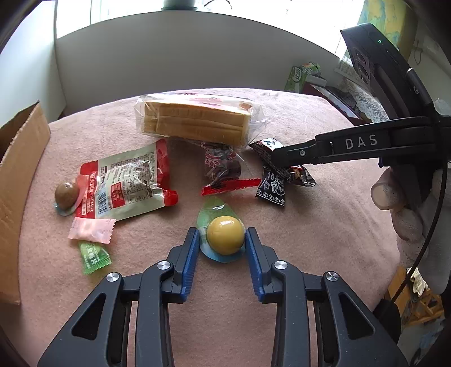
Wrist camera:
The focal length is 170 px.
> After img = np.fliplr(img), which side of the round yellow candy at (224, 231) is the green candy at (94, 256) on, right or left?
right
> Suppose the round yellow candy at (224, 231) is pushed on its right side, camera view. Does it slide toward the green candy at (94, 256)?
yes
